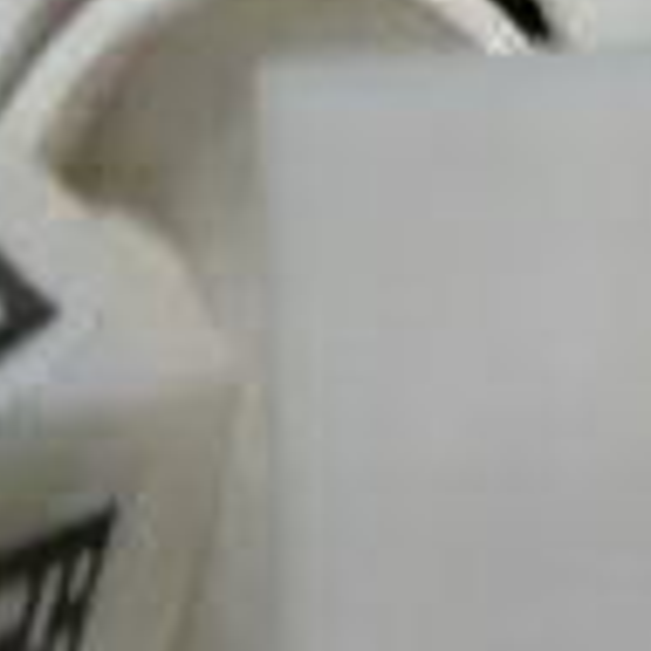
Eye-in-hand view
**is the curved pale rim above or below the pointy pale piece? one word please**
above

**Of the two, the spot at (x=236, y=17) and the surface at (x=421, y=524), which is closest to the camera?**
the surface at (x=421, y=524)

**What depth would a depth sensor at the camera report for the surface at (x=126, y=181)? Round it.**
15 centimeters

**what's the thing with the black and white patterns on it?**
it looks like a pale plastic part with printed markers, probably part of the gripper.

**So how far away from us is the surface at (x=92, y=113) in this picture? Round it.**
14 centimeters

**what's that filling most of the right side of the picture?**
it's a flat, plain pale grey panel or sheet with straight edges, though it's too blurry to say exactly what.

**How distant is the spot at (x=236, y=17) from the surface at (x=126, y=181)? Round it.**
2 centimeters

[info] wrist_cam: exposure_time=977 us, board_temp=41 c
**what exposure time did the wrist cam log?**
977 us

